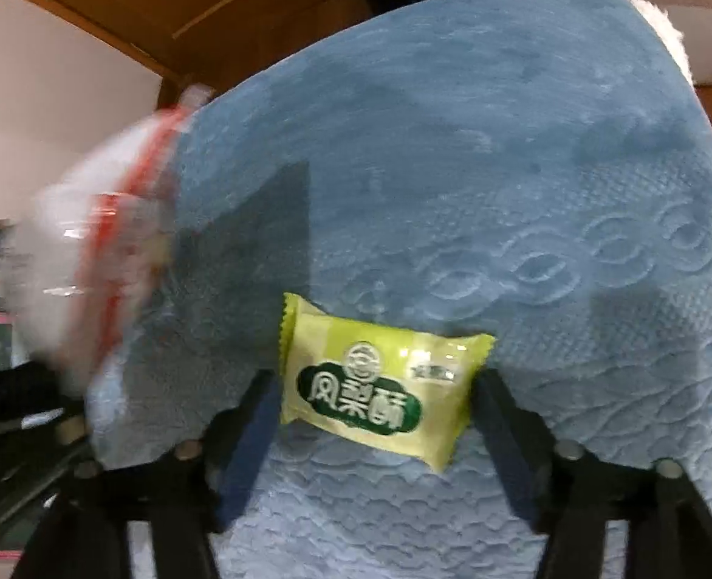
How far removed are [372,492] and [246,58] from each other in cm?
137.8

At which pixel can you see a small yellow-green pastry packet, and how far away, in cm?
(376, 377), 12.3 cm

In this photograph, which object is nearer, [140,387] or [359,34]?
[359,34]

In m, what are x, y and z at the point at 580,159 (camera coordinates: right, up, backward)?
(0.077, 0.044, -0.105)

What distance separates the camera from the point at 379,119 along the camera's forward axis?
136 mm

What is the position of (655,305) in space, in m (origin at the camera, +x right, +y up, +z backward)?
(0.098, -0.006, -0.093)

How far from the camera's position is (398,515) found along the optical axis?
4.86 inches

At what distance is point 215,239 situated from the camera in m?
0.167

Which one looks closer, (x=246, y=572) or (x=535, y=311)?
(x=535, y=311)

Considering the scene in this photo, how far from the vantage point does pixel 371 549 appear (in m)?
0.127

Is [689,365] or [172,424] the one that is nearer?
[689,365]

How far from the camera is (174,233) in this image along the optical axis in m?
0.181

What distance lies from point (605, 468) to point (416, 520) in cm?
8.1

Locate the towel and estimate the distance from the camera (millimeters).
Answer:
[497, 134], 118 millimeters

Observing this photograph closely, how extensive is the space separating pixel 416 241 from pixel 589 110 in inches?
3.24

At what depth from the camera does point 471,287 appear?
11.9cm

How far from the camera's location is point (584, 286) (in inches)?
4.09

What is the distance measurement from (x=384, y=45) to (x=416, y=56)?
17mm

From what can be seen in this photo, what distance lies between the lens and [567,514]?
2.09 inches
